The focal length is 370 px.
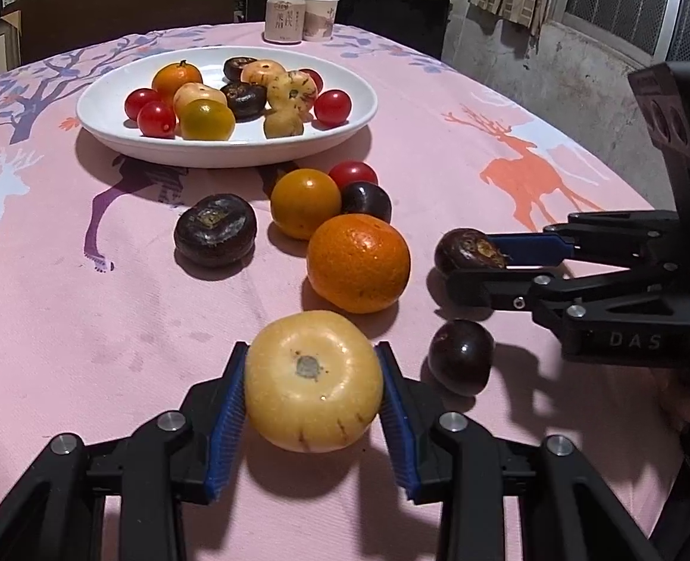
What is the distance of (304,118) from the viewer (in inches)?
11.16

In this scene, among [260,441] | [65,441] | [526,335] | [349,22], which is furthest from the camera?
[349,22]

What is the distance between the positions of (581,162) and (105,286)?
1.582ft

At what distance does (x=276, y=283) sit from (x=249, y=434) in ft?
0.25

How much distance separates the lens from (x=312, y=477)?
116 millimetres

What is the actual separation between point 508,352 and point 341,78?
0.29 meters

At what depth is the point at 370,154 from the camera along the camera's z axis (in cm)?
27.8

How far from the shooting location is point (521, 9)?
1.04 meters

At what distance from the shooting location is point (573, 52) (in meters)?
1.07

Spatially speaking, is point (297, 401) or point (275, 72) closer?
point (297, 401)

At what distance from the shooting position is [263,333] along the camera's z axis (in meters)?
0.11

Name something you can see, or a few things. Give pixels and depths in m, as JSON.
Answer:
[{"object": "yellow-orange fruit", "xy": [306, 202], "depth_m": 0.177}, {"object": "can", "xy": [285, 18], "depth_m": 0.472}, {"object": "pale yellow fruit", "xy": [315, 381], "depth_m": 0.093}, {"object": "pink deer-print cloth", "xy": [19, 317], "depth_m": 0.123}, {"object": "paper cup", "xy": [319, 16], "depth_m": 0.507}, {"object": "white plate", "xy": [108, 109], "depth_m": 0.240}]

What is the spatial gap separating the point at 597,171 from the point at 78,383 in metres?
0.51

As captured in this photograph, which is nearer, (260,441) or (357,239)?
(260,441)

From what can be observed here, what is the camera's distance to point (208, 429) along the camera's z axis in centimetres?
7.5

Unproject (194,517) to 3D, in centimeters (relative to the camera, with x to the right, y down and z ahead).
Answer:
(-4.8, 8.1, 9.6)

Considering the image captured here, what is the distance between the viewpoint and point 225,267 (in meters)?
0.17

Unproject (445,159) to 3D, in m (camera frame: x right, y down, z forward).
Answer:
(0.088, -0.102, 0.295)
